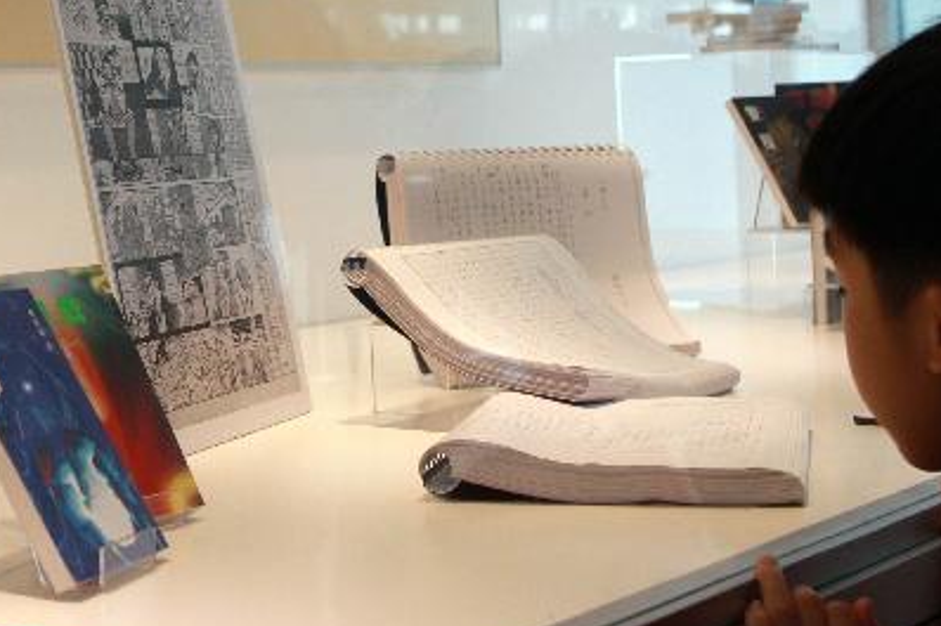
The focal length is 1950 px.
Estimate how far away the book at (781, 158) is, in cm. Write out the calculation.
Endpoints: (793, 83), (794, 224)
Real span ~ 22.8 cm
Span in pixels = sqrt((794 - 793)**2 + (224 - 83)**2) = 141 px
Distance from the camera = focal length * real span / span in pixels = 1950 * 22.8 / 141 = 315.3 cm
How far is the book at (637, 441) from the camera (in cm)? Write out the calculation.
Endpoints: (420, 456), (810, 461)
Real span ~ 33.6 cm
Span in pixels = sqrt((810 - 420)**2 + (461 - 456)**2) = 390 px
Distance from the camera = focal length * real span / span in pixels = 1950 * 33.6 / 390 = 168.0 cm
